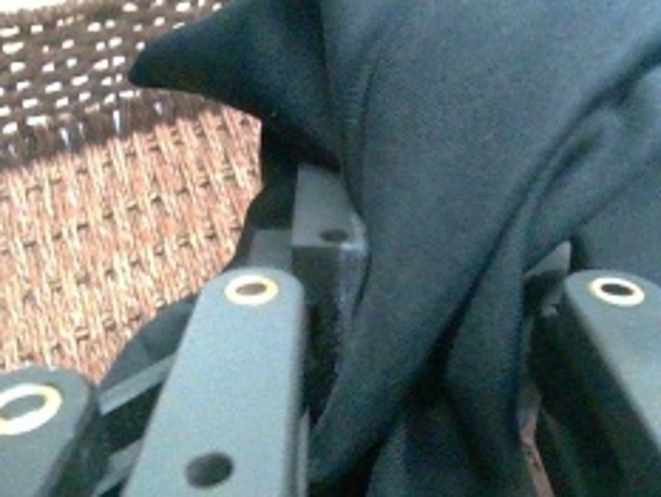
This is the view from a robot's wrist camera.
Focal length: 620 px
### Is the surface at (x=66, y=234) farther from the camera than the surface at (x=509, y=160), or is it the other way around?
surface at (x=66, y=234)

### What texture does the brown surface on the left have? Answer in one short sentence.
It has a coarse woven texture, like wicker.

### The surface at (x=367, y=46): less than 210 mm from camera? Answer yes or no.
yes

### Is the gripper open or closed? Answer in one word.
Open

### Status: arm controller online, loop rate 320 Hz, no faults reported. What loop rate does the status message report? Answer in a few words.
320 Hz

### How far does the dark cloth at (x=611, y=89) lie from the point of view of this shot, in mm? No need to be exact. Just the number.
82

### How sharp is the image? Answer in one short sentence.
The image is somewhat blurry and grainy.

